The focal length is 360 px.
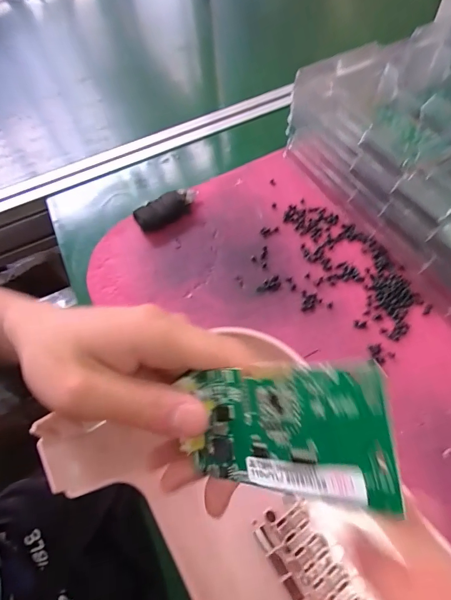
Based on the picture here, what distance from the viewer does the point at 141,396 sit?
0.153 m

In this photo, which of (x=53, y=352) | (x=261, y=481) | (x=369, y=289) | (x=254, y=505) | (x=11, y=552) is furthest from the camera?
(x=11, y=552)

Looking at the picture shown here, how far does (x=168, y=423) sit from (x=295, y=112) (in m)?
0.365

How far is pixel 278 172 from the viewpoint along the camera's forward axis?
1.359 ft

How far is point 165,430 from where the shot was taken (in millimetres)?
153

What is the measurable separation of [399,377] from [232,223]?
0.217 meters

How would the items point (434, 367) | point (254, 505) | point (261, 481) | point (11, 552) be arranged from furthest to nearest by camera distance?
1. point (11, 552)
2. point (434, 367)
3. point (254, 505)
4. point (261, 481)

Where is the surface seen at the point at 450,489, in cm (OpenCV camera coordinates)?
(15.7, 13.2, 25.2)

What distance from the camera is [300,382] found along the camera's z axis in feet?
0.435

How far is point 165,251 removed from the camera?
37.4 cm

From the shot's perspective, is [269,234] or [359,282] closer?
[359,282]

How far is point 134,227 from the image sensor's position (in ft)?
1.251

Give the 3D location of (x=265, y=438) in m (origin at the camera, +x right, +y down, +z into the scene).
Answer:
(0.016, 0.055, 0.143)

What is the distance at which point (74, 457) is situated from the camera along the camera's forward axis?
10.33 inches

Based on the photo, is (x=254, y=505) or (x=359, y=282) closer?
(x=254, y=505)

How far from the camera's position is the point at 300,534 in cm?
23.8

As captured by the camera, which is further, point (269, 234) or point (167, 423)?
point (269, 234)

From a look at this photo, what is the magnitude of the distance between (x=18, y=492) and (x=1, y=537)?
0.067m

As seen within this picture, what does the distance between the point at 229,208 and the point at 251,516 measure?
0.948 ft

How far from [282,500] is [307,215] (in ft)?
0.869

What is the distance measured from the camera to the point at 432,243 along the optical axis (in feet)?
1.008

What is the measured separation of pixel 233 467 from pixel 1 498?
415 millimetres

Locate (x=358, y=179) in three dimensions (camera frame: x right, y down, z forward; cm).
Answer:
(12.8, -11.6, 34.9)
